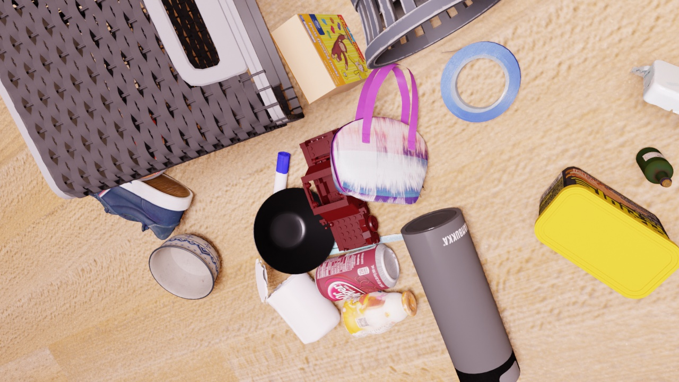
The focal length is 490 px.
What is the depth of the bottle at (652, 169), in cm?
49.9
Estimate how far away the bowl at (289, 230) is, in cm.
71.9
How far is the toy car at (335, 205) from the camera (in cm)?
67.3
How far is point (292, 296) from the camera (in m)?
0.71
